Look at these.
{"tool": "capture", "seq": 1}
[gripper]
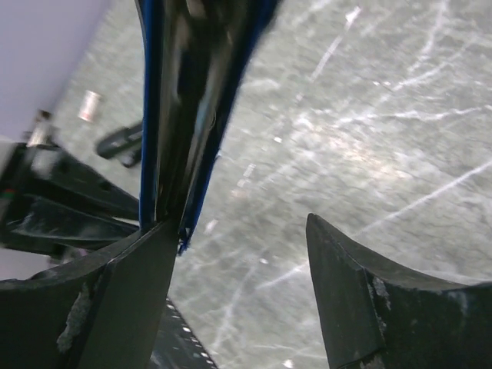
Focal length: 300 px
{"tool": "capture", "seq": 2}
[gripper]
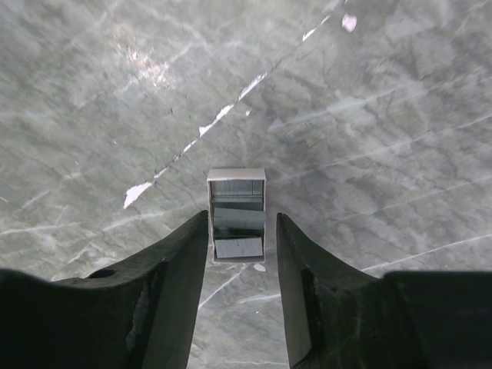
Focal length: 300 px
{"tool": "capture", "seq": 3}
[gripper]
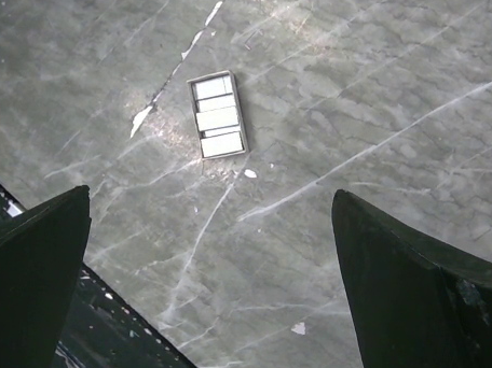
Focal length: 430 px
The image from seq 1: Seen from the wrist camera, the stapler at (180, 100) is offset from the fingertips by 1.8 centimeters left.
